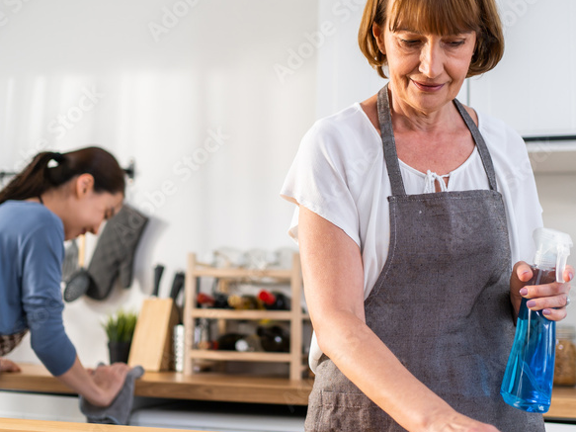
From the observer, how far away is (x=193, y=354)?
2628 millimetres

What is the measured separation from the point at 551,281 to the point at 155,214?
222cm

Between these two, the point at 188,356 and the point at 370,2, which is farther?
the point at 188,356

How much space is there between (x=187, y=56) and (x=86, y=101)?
0.46 m

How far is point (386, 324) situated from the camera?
117 cm

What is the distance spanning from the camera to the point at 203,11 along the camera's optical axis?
122 inches

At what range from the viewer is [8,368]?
258cm

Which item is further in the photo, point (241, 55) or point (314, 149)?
point (241, 55)

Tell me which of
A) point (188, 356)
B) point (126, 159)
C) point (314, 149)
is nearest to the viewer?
point (314, 149)

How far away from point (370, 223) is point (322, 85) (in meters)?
1.48

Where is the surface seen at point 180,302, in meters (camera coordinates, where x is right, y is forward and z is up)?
(-0.39, 2.93, -0.32)

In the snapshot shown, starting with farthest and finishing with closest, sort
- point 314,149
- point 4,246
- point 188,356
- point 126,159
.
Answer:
point 126,159
point 188,356
point 4,246
point 314,149

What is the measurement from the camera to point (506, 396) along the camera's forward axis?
3.48 feet

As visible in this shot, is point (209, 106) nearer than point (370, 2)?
No

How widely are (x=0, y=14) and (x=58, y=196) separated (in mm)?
1551

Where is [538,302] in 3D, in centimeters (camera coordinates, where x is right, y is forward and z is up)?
(30, 100, -10)

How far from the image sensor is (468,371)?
1171 mm

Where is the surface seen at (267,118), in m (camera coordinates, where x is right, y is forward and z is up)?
(-0.08, 2.99, 0.36)

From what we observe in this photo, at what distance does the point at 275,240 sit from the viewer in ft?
9.63

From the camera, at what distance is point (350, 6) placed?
2.58m

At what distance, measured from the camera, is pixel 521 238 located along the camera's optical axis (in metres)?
1.26

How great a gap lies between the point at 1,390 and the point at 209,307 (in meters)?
0.70

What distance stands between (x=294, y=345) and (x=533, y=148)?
95cm
